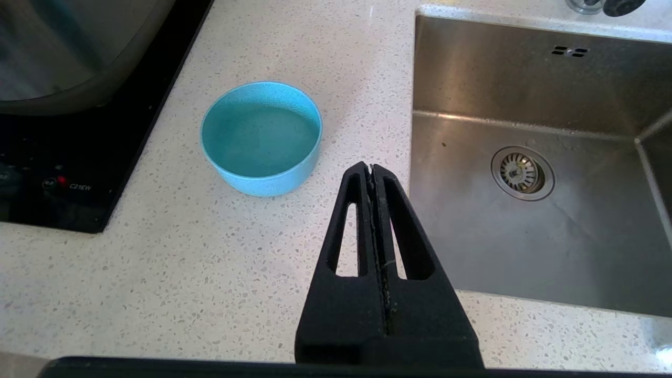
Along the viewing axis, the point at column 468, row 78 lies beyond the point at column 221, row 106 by 5.2in.
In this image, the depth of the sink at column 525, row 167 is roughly 20.0in.
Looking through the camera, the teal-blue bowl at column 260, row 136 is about 14.9in away.
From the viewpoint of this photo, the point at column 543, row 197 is 18.9in away.
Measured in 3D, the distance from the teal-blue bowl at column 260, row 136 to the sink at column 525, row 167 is 15.4in.
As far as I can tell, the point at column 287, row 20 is 18.8in from the camera.
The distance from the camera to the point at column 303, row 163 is 12.6in.
